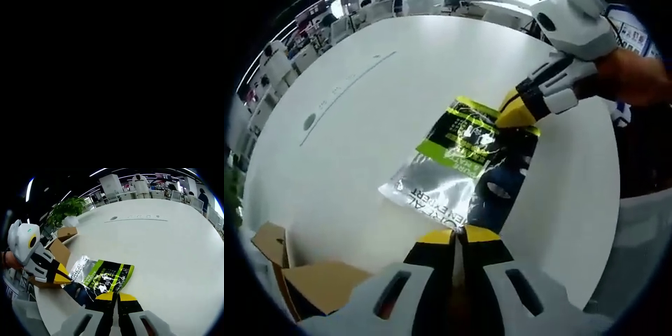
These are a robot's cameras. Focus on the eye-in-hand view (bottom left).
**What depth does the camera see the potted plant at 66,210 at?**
Around 15.5 inches

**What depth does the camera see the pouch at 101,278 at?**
Around 5.7 inches

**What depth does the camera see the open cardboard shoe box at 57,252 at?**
Around 7.6 inches

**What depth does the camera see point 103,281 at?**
Around 5.4 inches

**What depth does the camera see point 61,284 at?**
Around 5.7 inches

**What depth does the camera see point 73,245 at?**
Around 11.7 inches

